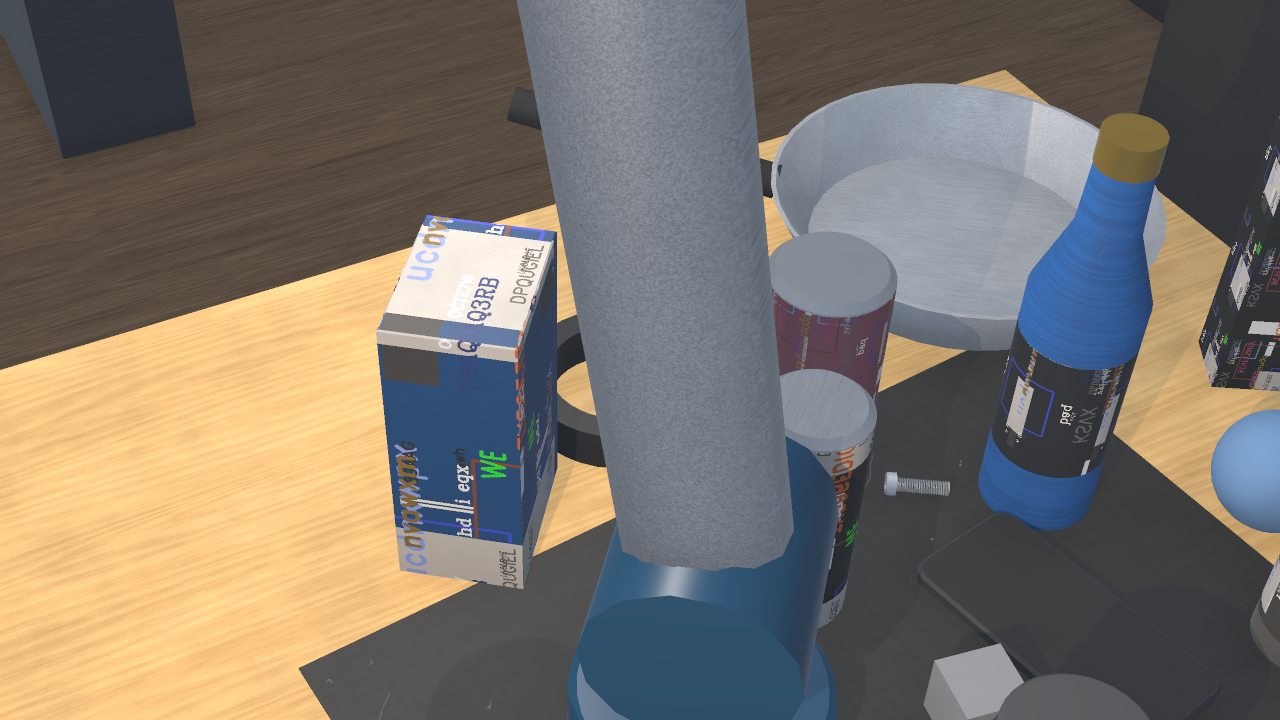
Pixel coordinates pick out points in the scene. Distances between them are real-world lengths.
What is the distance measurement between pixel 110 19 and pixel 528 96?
1348 millimetres

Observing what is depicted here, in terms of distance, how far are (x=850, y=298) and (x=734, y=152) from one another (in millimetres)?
292

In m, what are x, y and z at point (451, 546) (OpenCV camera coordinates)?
(-0.093, 0.092, 0.811)

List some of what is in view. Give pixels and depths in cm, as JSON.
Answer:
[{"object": "box", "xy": [471, 398], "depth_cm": 74.0}, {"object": "cube", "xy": [971, 684], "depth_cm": 74.9}]

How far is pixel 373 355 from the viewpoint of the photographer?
0.950m

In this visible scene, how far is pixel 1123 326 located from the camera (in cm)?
77.3

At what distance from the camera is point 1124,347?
78.3cm

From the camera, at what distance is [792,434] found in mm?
724

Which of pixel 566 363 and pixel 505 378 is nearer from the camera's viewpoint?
pixel 505 378

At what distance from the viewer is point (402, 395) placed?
74.6cm

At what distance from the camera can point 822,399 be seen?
73.9 cm

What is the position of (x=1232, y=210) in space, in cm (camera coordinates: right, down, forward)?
(45.7, -11.5, 127.1)

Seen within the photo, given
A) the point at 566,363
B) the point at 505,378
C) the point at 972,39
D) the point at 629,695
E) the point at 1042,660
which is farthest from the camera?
the point at 972,39

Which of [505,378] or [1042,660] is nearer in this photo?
[505,378]

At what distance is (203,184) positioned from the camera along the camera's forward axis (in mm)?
2243

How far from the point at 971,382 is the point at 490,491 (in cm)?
31.5

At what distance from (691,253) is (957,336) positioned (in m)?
0.441

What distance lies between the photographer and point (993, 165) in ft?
3.610
